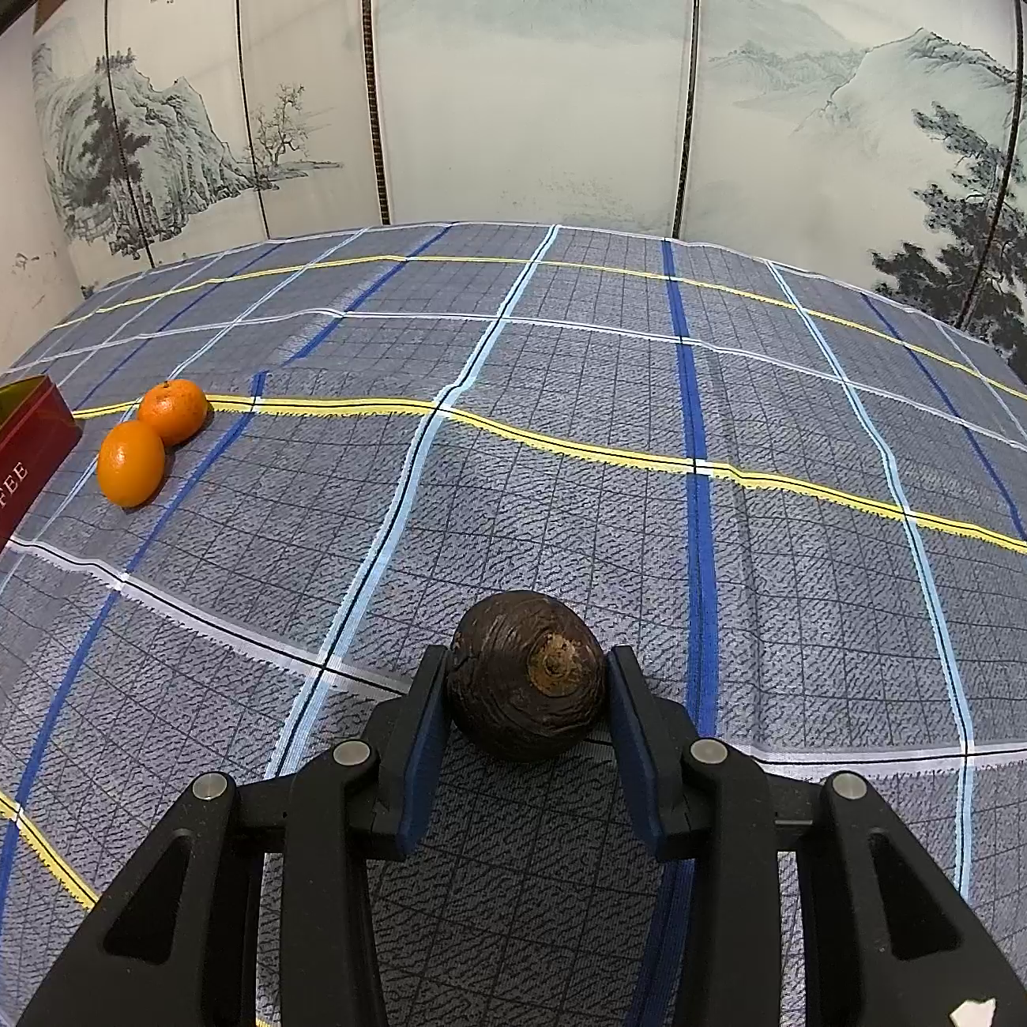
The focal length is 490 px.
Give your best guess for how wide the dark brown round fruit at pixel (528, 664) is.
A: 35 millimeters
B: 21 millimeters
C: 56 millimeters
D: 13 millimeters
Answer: A: 35 millimeters
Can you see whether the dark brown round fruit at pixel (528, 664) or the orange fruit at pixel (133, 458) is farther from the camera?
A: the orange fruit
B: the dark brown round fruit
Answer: A: the orange fruit
